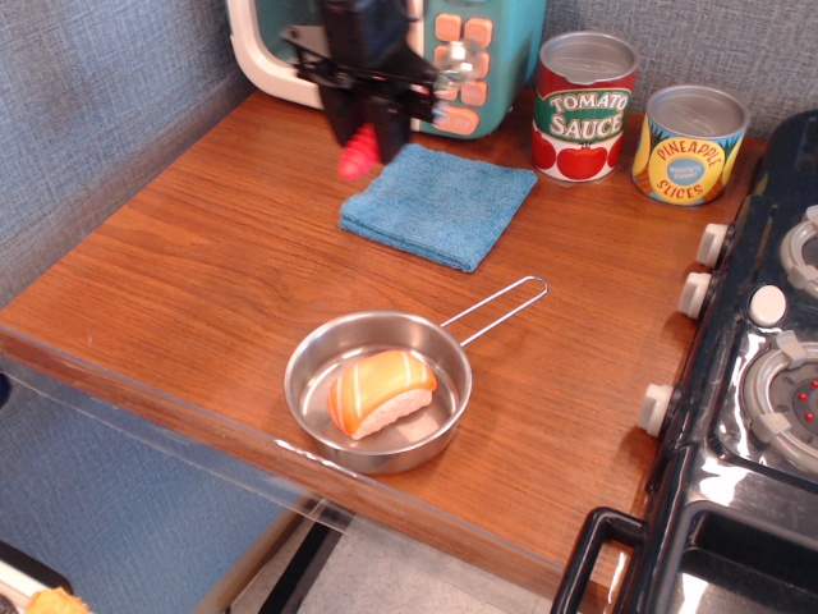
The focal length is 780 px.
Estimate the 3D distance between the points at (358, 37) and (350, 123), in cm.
7.9
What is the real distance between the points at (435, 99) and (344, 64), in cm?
5.3
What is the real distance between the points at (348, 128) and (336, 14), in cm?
8.7
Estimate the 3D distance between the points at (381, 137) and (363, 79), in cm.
3.4
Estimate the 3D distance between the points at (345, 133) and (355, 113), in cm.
1.4
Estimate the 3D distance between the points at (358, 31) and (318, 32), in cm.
5.3
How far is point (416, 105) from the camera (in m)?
0.428
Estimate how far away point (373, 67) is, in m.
0.421
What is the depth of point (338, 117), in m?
0.464
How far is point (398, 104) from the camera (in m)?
0.432
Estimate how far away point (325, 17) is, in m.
0.408
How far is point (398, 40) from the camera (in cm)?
43.3
